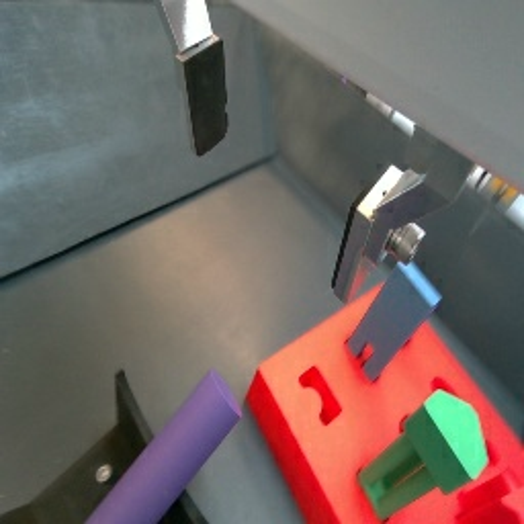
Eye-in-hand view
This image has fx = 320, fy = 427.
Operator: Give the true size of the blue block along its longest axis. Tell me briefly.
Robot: 9.8 centimetres or so.
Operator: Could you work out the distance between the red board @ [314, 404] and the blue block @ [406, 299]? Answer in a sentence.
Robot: They're about 11.0 centimetres apart.
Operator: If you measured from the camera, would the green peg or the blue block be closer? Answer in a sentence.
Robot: The green peg is closer.
